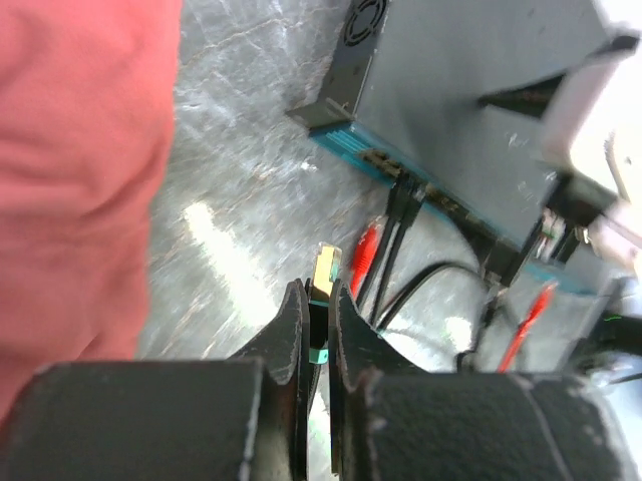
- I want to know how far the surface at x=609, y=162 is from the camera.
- 134 mm
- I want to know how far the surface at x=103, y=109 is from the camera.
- 157 mm
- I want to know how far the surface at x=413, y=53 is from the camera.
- 249 mm
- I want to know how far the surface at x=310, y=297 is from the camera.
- 128 mm
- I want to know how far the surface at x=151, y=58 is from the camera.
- 168 mm
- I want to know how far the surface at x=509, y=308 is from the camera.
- 435 mm
